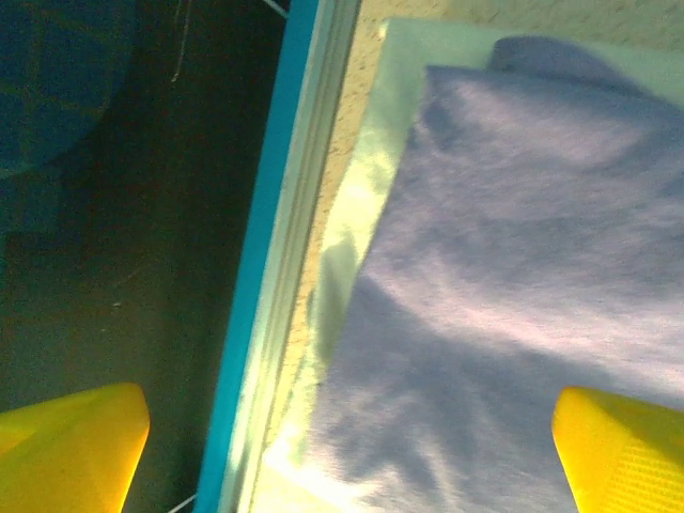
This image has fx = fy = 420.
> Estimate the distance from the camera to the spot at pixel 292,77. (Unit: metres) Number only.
0.324
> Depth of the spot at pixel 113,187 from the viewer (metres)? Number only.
0.239
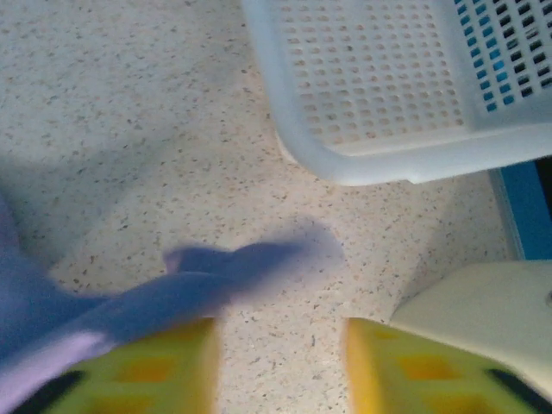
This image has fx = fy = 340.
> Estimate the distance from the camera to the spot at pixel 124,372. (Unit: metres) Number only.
0.067
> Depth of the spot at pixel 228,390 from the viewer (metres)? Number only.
0.221
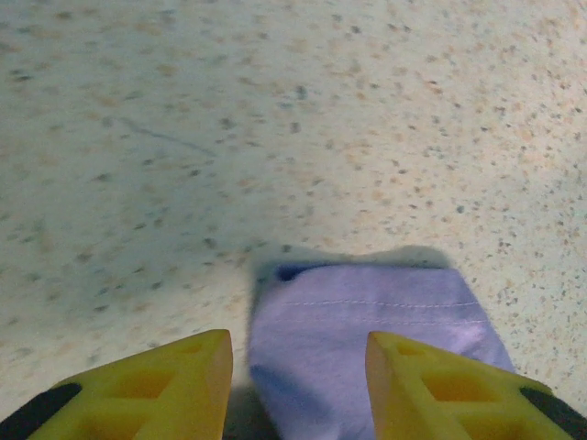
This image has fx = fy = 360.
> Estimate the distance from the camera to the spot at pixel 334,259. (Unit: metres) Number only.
0.127
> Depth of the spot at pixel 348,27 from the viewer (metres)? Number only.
0.119
